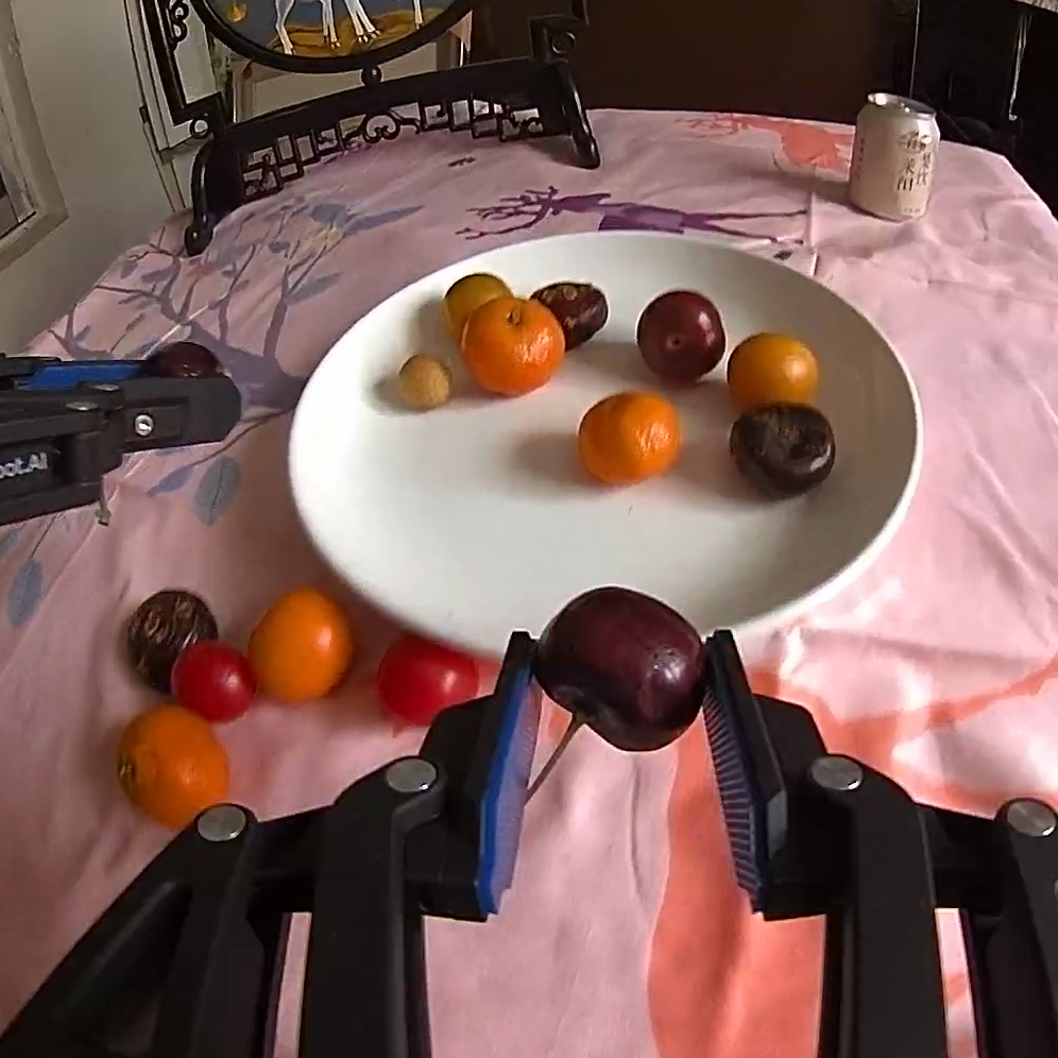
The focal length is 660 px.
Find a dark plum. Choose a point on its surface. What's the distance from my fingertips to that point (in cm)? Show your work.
Where the fingertips would meet: pixel (632, 666), depth ≈ 12.9 cm
Dark plum: pixel (620, 658), depth ≈ 10.3 cm
Ahead = object depth - fingertip depth = 10.3 - 12.9 = -2.6 cm
Right of the fingertips ≈ -0.2 cm
Down from the fingertips ≈ -0.9 cm
Total distance = sqrt(ahead^2 + right^2 + down^2) = sqrt((-2.6)^2 + (-0.2)^2 + (-0.9)^2) = 2.8 cm
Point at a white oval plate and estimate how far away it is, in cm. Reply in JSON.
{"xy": [466, 518], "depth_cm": 24.4}
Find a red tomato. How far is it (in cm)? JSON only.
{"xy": [420, 677], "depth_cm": 17.9}
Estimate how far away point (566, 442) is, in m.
0.269
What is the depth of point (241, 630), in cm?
21.5
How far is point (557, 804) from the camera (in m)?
0.176
